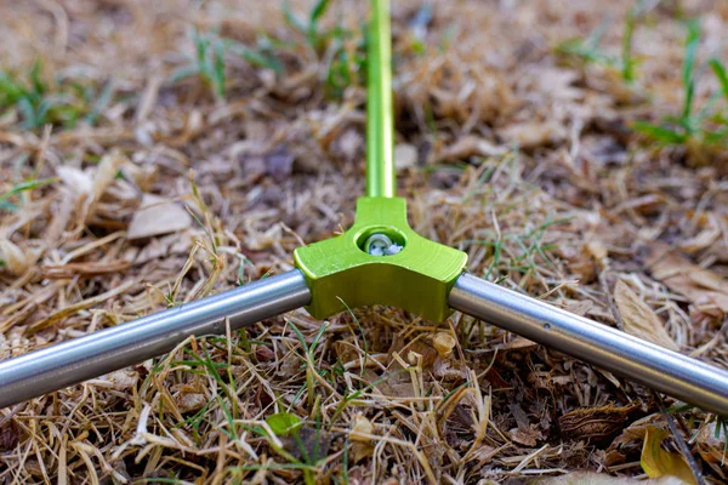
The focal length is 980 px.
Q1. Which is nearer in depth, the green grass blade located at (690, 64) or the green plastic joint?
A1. That's the green plastic joint.

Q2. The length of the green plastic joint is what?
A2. About 1.7in, I think.

